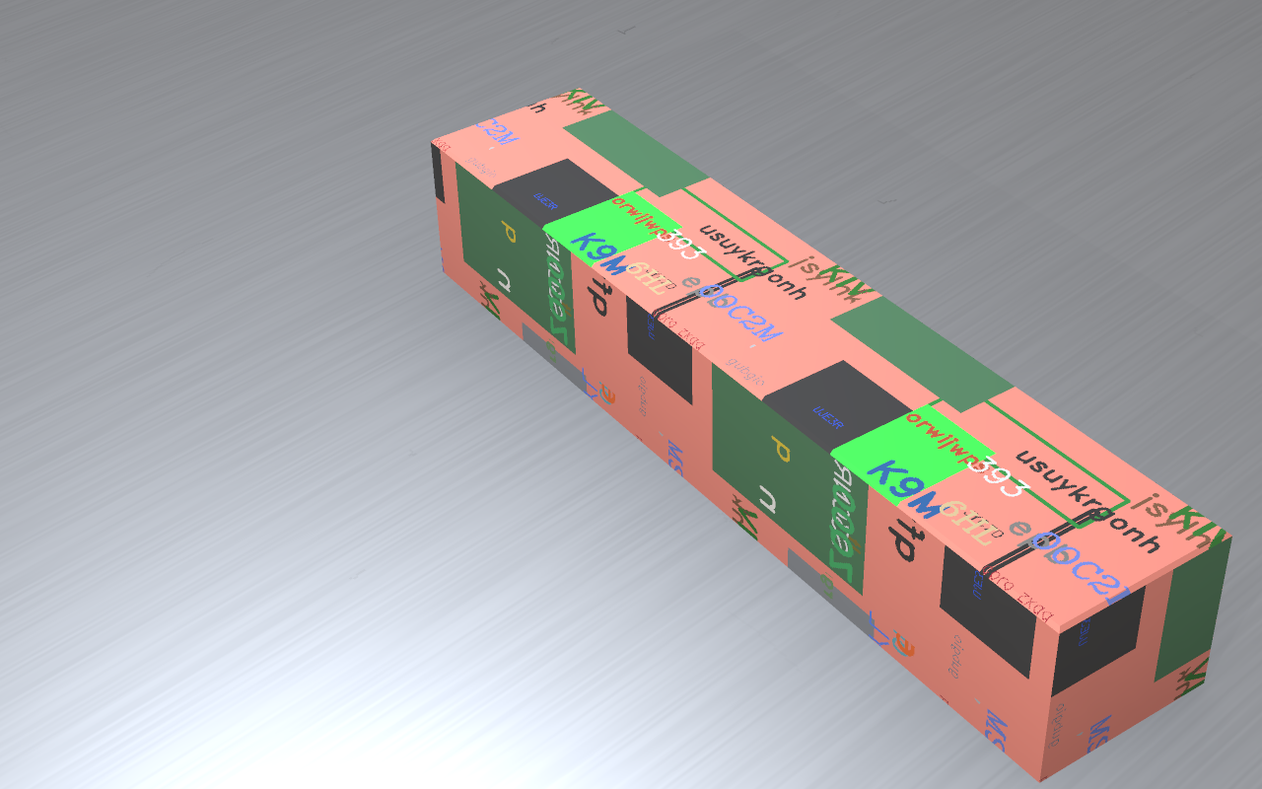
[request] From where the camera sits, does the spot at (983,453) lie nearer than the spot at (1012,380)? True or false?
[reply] True
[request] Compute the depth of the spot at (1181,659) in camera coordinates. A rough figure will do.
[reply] 15 inches
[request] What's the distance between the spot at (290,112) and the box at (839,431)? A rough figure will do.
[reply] 10 inches
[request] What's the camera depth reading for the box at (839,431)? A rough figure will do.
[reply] 16 inches
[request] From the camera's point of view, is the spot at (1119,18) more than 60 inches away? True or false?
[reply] False
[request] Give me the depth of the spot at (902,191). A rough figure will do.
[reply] 21 inches
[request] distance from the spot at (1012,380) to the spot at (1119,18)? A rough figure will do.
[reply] 7 inches
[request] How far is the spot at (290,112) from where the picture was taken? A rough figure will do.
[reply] 23 inches
